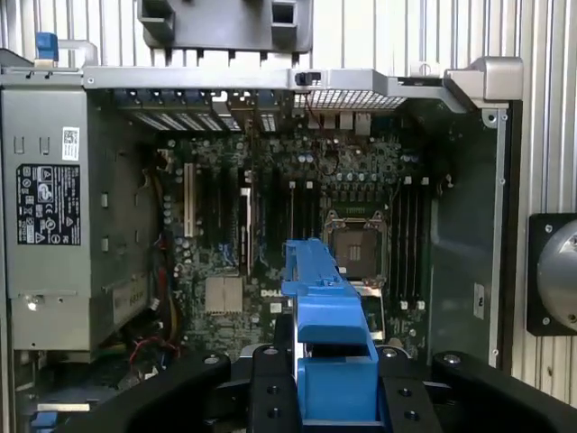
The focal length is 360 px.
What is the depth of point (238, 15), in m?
0.433
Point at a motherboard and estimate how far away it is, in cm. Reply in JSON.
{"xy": [243, 193], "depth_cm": 36.3}
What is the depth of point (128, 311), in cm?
36.2
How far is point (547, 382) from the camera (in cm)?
47.7
